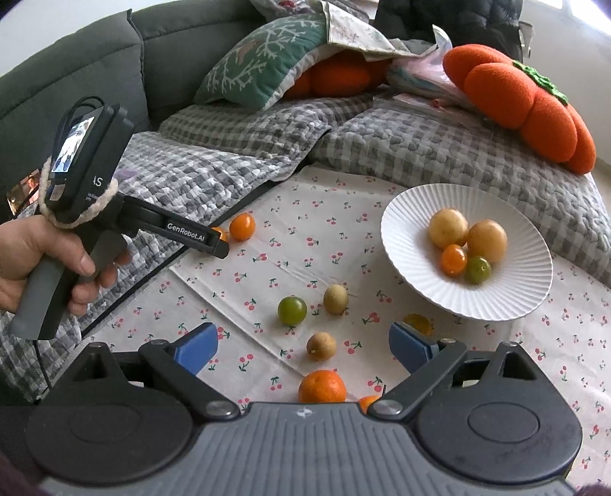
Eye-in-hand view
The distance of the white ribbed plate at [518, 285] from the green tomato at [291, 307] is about 24.1 centimeters.
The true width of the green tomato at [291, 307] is 2.8 centimeters.
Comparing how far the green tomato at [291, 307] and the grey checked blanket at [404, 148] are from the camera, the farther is the grey checked blanket.
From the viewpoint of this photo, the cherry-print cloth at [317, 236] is 35.7 centimeters away.
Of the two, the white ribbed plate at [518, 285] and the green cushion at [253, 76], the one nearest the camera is the white ribbed plate.
